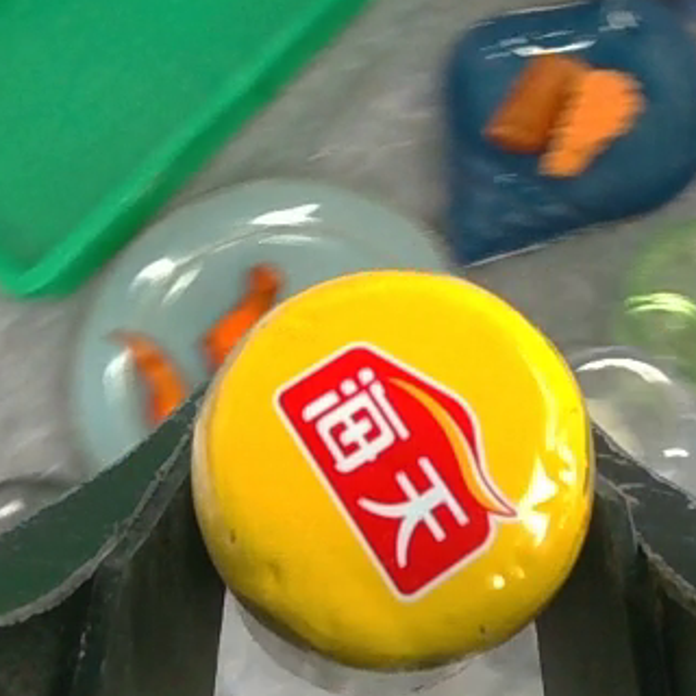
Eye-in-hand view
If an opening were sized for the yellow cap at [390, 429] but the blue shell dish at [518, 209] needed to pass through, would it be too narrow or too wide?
too narrow
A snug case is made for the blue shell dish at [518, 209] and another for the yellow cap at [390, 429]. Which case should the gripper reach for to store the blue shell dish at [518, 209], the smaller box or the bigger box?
the bigger box
